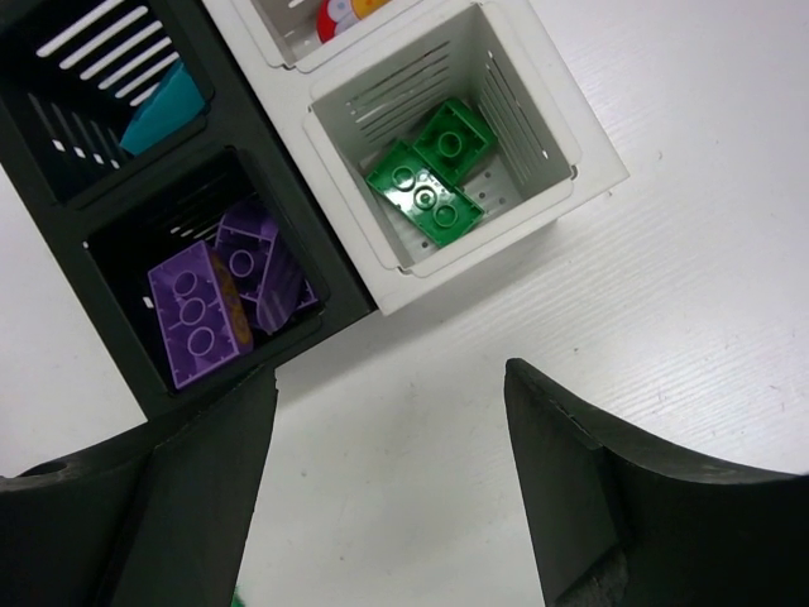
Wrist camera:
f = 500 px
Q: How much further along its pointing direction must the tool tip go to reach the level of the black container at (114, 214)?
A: about 0.078 m
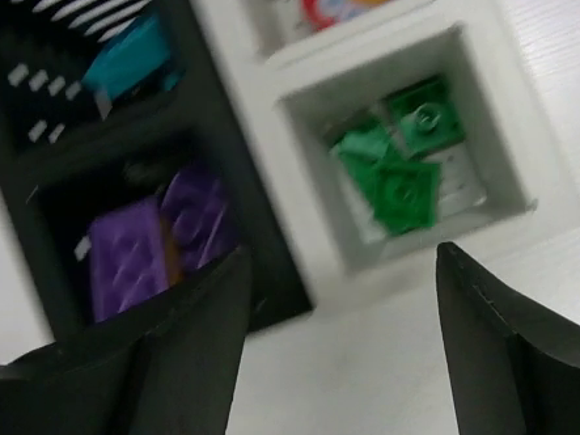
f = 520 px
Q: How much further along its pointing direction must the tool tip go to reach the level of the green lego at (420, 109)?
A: about 0.132 m
